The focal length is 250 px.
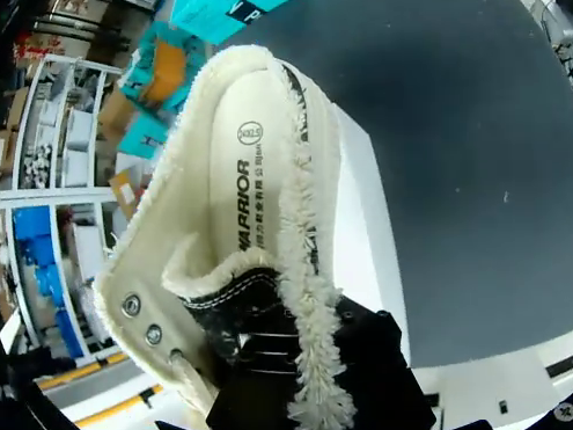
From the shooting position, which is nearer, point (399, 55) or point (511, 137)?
point (511, 137)

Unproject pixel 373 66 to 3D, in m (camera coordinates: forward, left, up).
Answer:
(0.316, -0.130, 0.233)

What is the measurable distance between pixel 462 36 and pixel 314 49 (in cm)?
26.2

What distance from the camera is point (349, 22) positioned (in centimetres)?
32.5

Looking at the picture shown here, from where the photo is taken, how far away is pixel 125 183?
4.742ft

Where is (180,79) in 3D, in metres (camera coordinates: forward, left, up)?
(1.345, 0.744, 0.880)

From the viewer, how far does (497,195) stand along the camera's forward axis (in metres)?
0.24

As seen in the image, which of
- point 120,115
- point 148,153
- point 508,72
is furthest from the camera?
point 148,153

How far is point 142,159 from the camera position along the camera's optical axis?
1.59 m

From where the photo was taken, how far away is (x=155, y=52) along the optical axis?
1175mm

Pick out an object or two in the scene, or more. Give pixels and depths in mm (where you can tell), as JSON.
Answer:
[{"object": "shoe", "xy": [247, 186]}, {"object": "white box", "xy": [364, 220], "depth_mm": 210}]

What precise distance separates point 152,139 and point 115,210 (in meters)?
0.78

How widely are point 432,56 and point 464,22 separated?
10.3 centimetres

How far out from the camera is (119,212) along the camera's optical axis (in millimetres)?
1678

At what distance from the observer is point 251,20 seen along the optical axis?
16.89 inches

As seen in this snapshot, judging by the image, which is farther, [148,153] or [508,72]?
[148,153]

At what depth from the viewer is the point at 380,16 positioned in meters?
0.29

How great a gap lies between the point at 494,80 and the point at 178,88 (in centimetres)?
171.2
